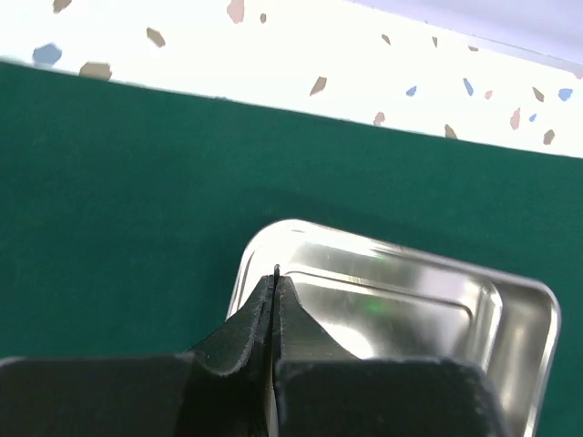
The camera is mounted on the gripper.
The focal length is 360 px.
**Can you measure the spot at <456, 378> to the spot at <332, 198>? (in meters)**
0.223

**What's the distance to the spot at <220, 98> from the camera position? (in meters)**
0.229

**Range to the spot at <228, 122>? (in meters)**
0.231

